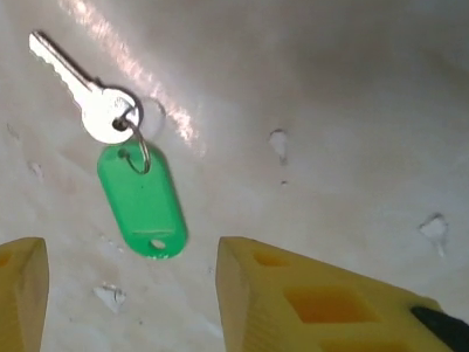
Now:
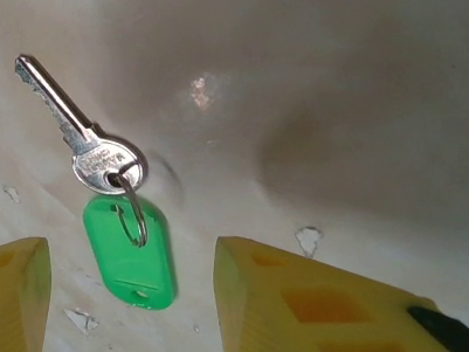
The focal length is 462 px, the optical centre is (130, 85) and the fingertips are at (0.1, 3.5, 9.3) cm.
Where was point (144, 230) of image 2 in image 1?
[147, 159]
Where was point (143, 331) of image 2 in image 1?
[166, 291]
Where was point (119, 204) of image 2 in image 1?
[125, 148]
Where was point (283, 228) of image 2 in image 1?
[258, 139]
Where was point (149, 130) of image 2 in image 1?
[142, 74]
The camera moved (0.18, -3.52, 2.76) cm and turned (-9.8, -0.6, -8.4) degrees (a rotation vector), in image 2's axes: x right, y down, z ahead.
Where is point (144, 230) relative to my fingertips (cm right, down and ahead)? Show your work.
Match in image 1: (147, 159)
Lens distortion: small
Without the rotation = (147, 159) rotated by (9.8, 0.6, 8.4) degrees = (146, 82)
Disparity in y = 82 - 230 = -148 px
Pixels from centre = 82 - 85 = -3 px
Depth = (focal length * move down - pixels from centre * move ahead) / disparity = (462 * (-3.52) - (-3) * 2.76) / (-148) = (-1626.24 - (-8.28)) / (-148) = -1617.96 / (-148) = 10.9 cm
Right of the camera = (x - centre x) * depth / focal length = (144 - 130) * 10.9 / 462 = 0.3 cm
Down from the camera = (y - centre y) * depth / focal length = (230 - 85) * 10.9 / 462 = 3.4 cm
From the fingertips = (right, down, depth) - fingertips = (0.3, 3.4, 10.9) - (0.1, 3.5, 9.3) = (0.2, -0.1, 1.6) cm
If I closed now, would that point be between the fingertips? maybe
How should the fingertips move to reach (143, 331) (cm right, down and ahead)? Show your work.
Match in image 1: (166, 291)
Lens distortion: small
Without the rotation = (166, 291) rotated by (9.8, 0.6, 8.4) degrees = (145, 206)
Disparity in y = 206 - 331 = -125 px
Pixels from centre = 206 - 85 = 121 px
Depth = (focal length * move down - pixels from centre * move ahead) / disparity = (462 * (-3.52) - 121 * 2.76) / (-125) = (-1626.24 - 333.96) / (-125) = -1960.2 / (-125) = 15.7 cm
Right of the camera = (x - centre x) * depth / focal length = (143 - 130) * 15.7 / 462 = 0.4 cm
Down from the camera = (y - centre y) * depth / focal length = (331 - 85) * 15.7 / 462 = 8.4 cm
From the fingertips = (right, down, depth) - fingertips = (0.4, 8.4, 15.7) - (0.1, 3.5, 9.3) = (0.3, 4.9, 6.4) cm
If I closed now, would that point be between the fingertips? no
